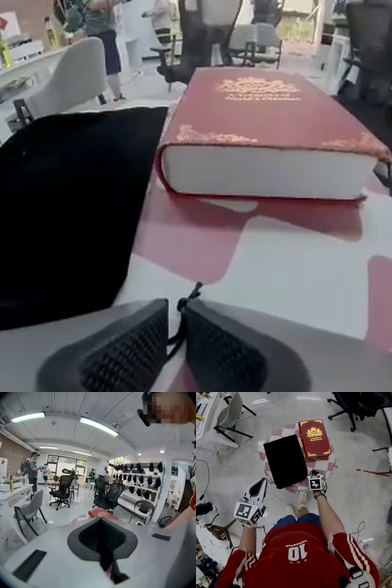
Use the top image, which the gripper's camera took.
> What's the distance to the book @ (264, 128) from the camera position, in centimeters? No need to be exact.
16 cm
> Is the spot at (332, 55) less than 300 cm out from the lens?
Yes
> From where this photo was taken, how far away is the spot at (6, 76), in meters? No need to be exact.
0.67 m
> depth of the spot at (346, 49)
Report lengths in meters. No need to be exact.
1.47 m
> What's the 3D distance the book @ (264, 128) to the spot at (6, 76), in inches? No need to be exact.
45 in
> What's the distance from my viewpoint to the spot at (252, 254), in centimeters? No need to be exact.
13 cm
